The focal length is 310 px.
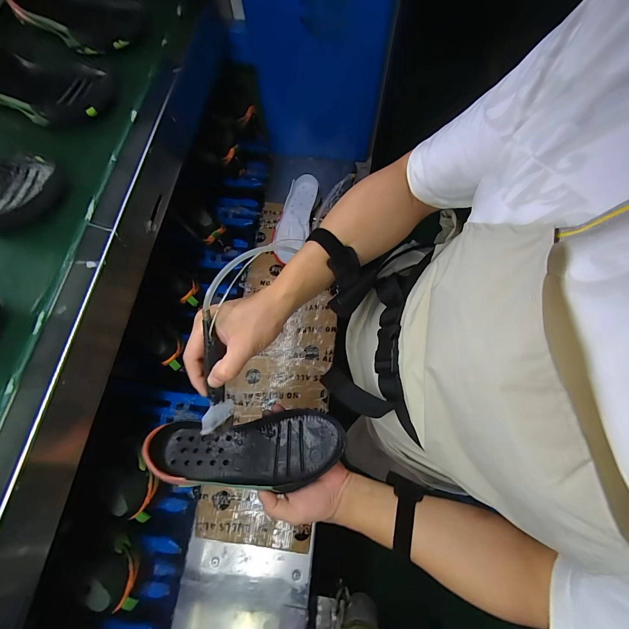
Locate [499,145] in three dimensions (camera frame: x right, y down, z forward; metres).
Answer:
(0.142, -0.130, 0.241)

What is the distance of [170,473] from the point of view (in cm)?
40.7

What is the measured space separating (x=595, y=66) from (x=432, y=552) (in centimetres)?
44.2

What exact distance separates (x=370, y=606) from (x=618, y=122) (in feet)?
2.58

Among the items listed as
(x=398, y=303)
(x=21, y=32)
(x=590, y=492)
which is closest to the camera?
(x=590, y=492)

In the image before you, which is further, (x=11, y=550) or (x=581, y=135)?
(x=11, y=550)

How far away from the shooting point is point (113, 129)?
0.43m

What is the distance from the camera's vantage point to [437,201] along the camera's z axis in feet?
1.14

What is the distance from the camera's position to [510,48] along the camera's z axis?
2.296ft

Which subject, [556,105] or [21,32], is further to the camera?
[21,32]

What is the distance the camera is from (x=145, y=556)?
58.5 cm

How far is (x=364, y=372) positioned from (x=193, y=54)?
2.308 ft

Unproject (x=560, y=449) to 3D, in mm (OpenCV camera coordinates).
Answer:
(139, 76, 176)

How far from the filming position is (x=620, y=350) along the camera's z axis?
0.16m

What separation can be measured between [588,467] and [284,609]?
0.60 m

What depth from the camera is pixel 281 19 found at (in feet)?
1.74

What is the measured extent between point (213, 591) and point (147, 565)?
135 mm

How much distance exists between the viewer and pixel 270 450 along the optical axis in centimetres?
43.9

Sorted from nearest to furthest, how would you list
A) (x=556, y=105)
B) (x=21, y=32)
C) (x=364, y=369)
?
(x=556, y=105) → (x=364, y=369) → (x=21, y=32)

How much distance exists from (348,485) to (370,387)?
0.14 meters

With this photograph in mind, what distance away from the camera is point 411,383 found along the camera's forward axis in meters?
0.33

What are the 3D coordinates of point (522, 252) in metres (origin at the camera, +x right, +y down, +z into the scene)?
(0.133, -0.040, 0.200)

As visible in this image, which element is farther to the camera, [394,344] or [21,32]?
[21,32]
